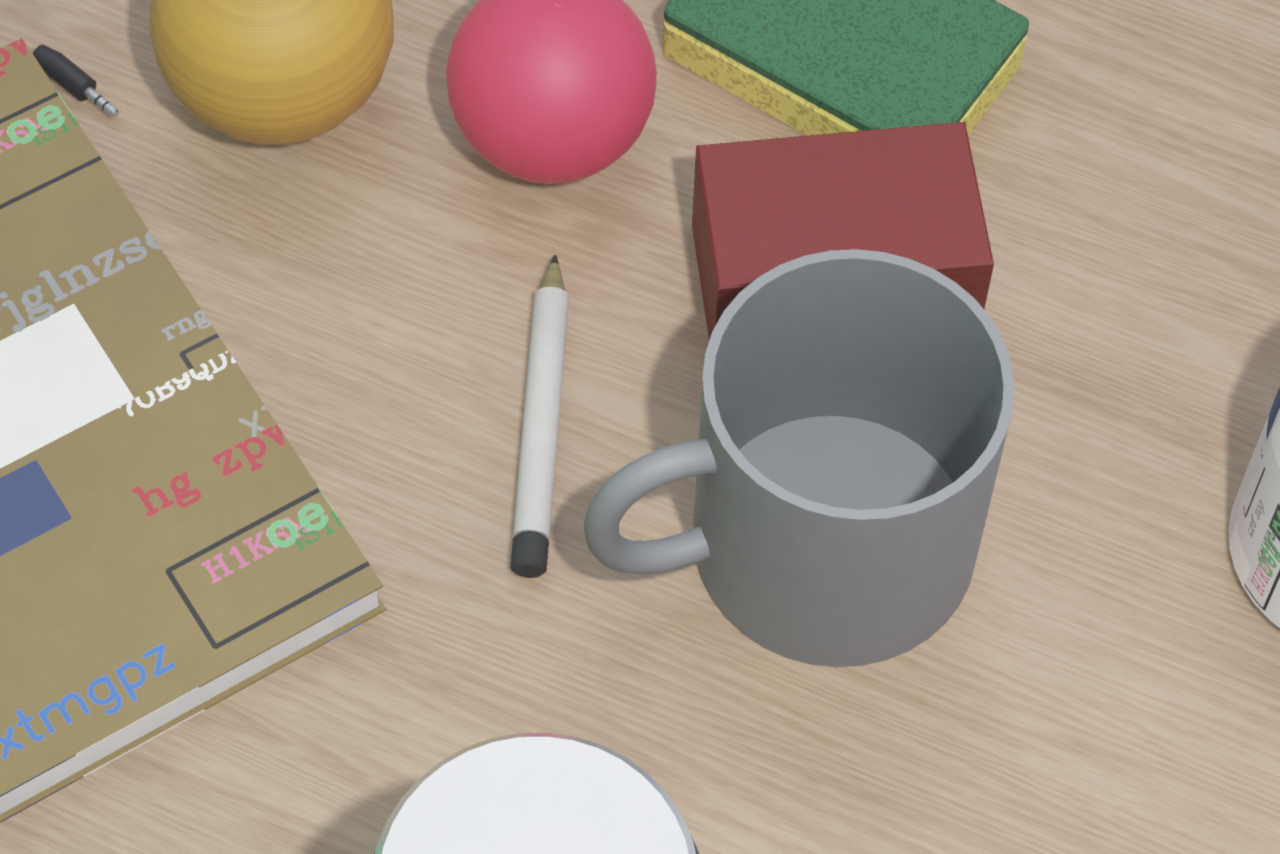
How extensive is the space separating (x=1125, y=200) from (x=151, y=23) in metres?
0.316

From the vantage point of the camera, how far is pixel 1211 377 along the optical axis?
979mm

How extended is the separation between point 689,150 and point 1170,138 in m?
0.158

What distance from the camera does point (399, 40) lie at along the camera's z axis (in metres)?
1.038

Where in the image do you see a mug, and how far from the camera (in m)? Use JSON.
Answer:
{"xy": [839, 429], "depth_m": 0.964}

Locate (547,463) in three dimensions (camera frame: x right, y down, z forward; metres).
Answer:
(-0.028, 0.011, 0.949)

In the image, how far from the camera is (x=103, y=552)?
3.034 feet

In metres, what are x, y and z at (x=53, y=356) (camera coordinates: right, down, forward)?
(-0.180, -0.022, 0.957)

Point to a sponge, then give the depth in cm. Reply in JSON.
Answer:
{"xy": [852, 58], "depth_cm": 100.6}

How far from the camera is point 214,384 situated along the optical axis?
953mm

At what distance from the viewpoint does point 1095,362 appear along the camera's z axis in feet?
3.220

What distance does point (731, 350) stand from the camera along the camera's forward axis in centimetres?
89.4

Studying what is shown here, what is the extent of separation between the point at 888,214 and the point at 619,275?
94mm

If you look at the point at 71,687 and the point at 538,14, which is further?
the point at 538,14

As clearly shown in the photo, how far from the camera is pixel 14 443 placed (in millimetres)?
942

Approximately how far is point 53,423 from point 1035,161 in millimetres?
326

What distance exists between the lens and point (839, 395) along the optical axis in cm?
95.5
